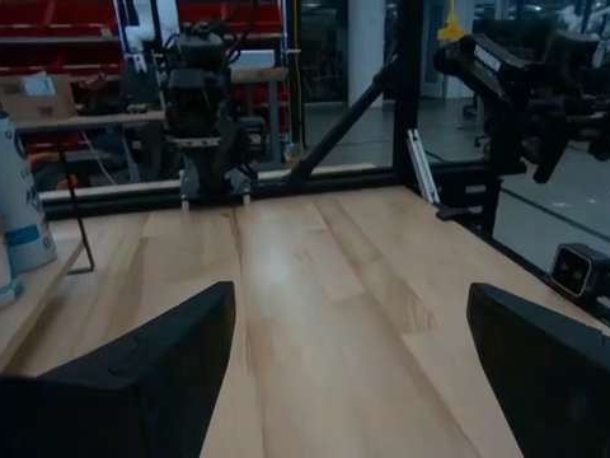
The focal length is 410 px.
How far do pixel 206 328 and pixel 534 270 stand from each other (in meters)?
0.50

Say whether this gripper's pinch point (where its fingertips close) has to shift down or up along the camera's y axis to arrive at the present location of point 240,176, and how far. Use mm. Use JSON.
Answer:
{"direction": "up", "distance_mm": 118}

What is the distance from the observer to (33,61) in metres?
3.30

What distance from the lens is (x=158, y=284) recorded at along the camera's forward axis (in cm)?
49.8

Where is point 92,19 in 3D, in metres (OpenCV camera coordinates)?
(-1.685, -1.659, 3.336)

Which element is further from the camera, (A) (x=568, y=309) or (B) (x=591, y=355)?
(A) (x=568, y=309)

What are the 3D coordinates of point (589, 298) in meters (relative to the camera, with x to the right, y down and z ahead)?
(0.292, 0.071, 0.405)

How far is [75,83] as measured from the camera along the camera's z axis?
2.86m

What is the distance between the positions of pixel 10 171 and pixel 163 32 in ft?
7.74

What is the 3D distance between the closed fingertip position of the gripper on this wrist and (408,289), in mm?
371

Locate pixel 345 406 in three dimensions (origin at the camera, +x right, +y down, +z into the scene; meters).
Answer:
(0.031, 0.137, 0.315)

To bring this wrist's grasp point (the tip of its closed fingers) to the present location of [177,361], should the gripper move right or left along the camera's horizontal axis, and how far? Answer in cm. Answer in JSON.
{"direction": "left", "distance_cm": 3.7}

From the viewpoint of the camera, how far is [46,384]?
42 mm

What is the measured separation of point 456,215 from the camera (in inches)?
25.26

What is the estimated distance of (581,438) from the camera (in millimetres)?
66

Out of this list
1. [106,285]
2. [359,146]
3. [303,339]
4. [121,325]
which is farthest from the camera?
[359,146]

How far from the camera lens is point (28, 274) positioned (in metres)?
0.44

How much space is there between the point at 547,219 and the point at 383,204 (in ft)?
8.27

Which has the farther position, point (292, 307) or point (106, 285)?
point (106, 285)

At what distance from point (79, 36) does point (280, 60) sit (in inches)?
64.10

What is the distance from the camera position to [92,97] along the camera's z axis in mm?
2790

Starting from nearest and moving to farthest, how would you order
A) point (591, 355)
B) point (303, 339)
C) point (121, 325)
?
point (591, 355) < point (303, 339) < point (121, 325)

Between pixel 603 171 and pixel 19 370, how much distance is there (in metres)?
4.48

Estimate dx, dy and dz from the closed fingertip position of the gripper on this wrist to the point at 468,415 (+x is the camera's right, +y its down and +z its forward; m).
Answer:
(0.107, 0.120, 0.192)

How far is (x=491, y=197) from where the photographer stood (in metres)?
0.85

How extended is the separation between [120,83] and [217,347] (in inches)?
133.47

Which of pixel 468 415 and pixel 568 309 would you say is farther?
pixel 568 309
